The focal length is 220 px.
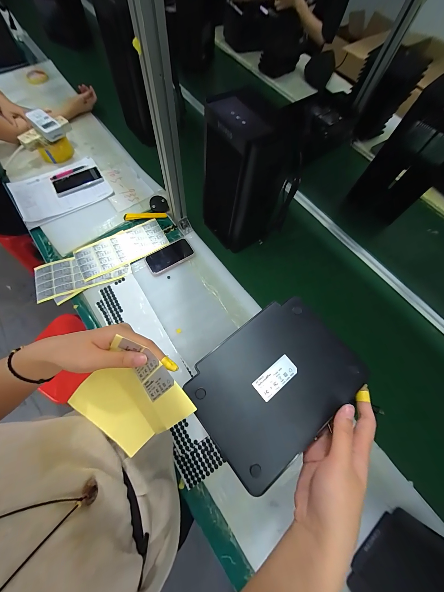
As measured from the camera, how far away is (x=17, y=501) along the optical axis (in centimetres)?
17.6

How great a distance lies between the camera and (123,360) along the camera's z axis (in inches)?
9.70

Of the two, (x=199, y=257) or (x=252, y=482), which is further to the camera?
(x=199, y=257)

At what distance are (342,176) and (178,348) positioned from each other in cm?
119.0

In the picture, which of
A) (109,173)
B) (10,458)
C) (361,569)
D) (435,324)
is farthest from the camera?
(109,173)

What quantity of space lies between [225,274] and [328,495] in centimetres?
55.8

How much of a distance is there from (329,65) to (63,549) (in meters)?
1.869

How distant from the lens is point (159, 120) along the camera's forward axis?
51.8 centimetres

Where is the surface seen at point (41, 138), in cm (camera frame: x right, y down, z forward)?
(-62.9, -55.0, 77.4)

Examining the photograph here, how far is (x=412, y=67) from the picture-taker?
2.548 ft

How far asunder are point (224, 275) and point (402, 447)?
833 mm

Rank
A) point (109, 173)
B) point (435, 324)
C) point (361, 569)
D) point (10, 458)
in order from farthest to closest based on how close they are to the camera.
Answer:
point (109, 173) → point (435, 324) → point (361, 569) → point (10, 458)

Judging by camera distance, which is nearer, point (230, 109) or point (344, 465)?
point (344, 465)

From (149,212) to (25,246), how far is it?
0.857m

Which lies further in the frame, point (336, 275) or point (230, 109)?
point (336, 275)

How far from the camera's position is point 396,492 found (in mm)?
514

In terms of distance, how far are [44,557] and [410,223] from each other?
46.20 inches

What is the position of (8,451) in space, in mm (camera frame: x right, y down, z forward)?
(-184, 134, 192)

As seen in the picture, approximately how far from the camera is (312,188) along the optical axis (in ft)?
3.902

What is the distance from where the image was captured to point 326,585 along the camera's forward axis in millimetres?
179

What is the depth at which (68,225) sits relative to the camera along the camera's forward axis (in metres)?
0.739

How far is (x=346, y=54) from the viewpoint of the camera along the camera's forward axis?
1216 millimetres

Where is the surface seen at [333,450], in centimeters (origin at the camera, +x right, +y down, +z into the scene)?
(10.9, 15.2, 21.9)
